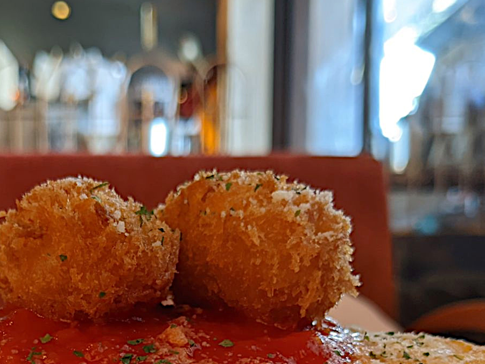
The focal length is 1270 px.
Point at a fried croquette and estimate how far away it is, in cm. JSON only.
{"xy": [259, 246], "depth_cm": 27.4}
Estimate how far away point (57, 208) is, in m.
0.274
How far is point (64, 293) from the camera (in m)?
0.271
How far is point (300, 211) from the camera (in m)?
0.279
